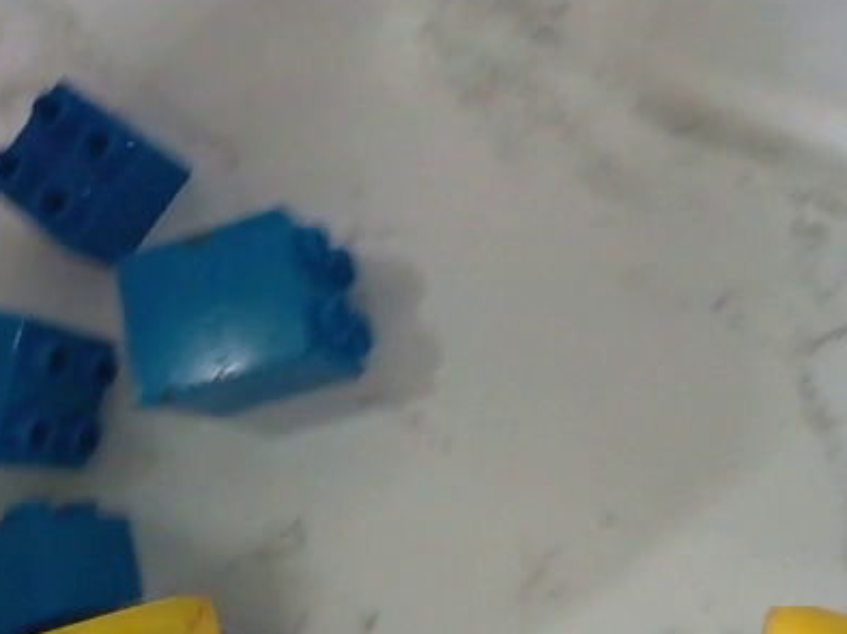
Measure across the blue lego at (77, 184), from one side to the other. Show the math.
True size ≈ 3.0 cm
Opposite edges: (45, 229), (124, 122)
Apparent size = √((124 - 45)² + (229 - 122)²) = 133 px
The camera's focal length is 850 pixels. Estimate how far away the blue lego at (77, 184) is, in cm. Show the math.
Depth = focal length · true size / apparent size = 850 · 3.0 / 133 = 19.2 cm
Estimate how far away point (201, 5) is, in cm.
21.9
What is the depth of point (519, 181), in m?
0.19
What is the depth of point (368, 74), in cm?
20.6
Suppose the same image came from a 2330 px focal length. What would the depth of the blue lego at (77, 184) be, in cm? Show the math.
Depth = focal length · true size / apparent size = 2330 · 3.0 / 133 = 52.6 cm
